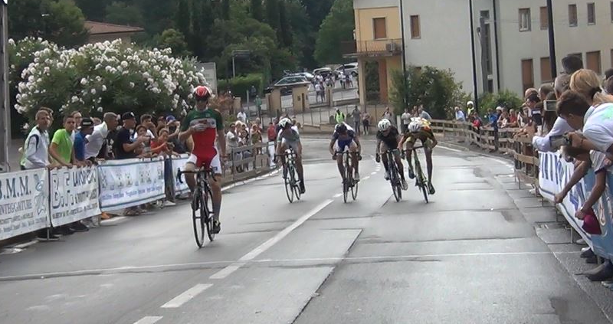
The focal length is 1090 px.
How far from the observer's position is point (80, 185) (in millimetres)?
17652

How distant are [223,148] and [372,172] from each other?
19765 mm

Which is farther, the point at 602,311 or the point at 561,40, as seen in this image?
the point at 561,40

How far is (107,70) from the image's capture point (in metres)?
40.6

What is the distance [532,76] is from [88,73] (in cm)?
4308

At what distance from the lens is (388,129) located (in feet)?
66.7

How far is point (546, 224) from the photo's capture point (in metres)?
14.7

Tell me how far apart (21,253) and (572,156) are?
8118 mm

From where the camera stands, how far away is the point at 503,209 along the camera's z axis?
17304 millimetres

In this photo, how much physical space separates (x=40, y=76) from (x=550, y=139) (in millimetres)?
36503

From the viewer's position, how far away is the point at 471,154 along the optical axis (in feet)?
155

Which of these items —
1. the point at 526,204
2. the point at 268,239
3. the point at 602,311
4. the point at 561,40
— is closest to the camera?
the point at 602,311

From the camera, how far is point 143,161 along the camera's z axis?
70.7ft

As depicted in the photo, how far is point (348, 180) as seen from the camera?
20.6 metres

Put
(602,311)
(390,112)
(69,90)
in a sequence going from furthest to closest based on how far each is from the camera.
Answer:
(390,112)
(69,90)
(602,311)

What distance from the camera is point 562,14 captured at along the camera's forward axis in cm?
7734

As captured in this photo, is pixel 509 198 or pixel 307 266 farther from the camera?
pixel 509 198

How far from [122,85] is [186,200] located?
16.7 m

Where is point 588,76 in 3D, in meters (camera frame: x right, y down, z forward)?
(2.44, -0.74, 9.46)

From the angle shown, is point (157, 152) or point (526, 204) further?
point (157, 152)

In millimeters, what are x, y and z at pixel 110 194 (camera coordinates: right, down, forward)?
(-3500, 575, 19391)

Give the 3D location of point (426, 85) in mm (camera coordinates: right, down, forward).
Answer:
(7636, -4881, 69344)

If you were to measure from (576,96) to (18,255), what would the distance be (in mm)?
7991
